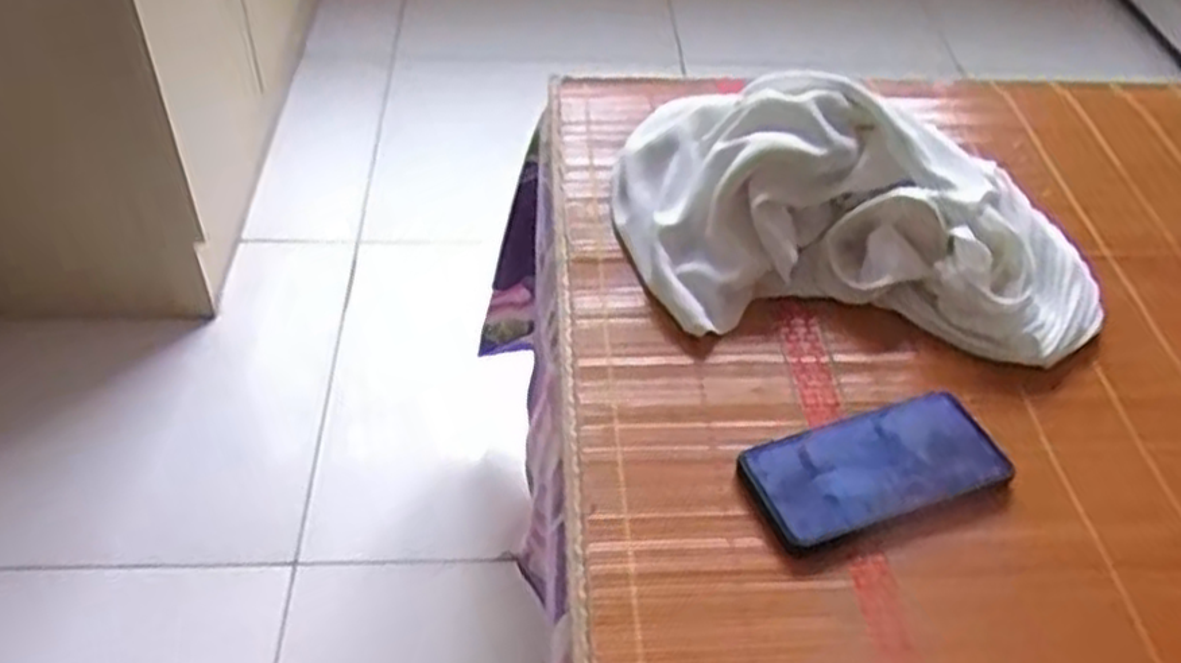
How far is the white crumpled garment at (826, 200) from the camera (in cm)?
74.1
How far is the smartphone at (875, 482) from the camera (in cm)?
60.2
